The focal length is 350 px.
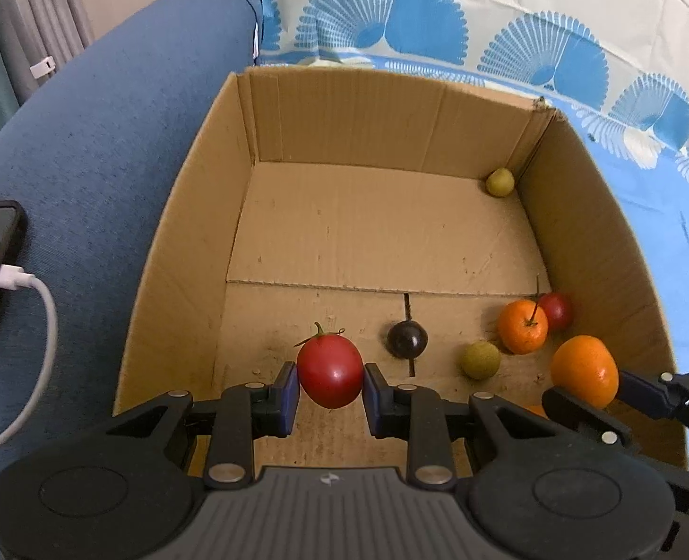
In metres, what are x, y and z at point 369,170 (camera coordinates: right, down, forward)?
(0.024, -0.102, 0.316)

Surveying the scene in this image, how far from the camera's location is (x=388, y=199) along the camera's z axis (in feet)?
0.984

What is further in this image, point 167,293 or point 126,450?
point 167,293

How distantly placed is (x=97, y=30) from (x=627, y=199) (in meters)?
1.111

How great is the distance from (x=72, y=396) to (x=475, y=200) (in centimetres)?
33.9

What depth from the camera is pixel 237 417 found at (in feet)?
0.263

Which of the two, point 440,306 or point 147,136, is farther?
point 440,306

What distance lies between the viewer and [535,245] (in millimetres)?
286

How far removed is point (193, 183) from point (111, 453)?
0.525 feet

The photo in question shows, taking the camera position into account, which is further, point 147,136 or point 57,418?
point 147,136

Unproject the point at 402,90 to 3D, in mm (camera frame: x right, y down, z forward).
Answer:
(47, -150, 248)

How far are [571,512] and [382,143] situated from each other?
0.985 ft

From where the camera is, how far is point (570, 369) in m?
0.136

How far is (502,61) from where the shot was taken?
44.5 cm

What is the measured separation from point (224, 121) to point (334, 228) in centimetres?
12.0

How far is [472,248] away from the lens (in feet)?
0.922

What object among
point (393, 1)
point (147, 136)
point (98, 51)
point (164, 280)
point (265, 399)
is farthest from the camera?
point (393, 1)

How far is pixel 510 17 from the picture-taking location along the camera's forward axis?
0.385 m

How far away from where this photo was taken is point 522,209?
1.007 feet

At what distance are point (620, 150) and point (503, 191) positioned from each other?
0.368 m

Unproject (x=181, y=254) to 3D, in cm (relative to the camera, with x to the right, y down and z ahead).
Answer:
(-8.6, -1.4, 17.2)

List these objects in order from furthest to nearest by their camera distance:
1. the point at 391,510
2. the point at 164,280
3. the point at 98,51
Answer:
the point at 98,51, the point at 164,280, the point at 391,510

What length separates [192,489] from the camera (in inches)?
2.08
